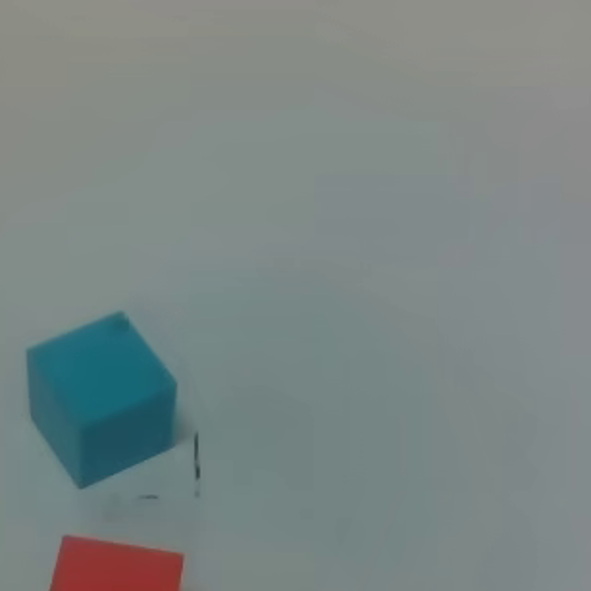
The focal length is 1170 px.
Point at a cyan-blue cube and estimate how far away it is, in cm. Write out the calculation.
Position in the image: (102, 393)
Endpoints: (73, 331), (132, 465)
Apparent size = √((132 - 73)² + (465 - 331)²) = 146 px
Actual size ≈ 5.5 cm
Distance from the camera = focal length · actual size / apparent size = 1170 · 5.5 / 146 = 44.1 cm
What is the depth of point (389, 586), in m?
0.43
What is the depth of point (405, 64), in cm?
63.2
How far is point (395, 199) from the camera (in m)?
0.56
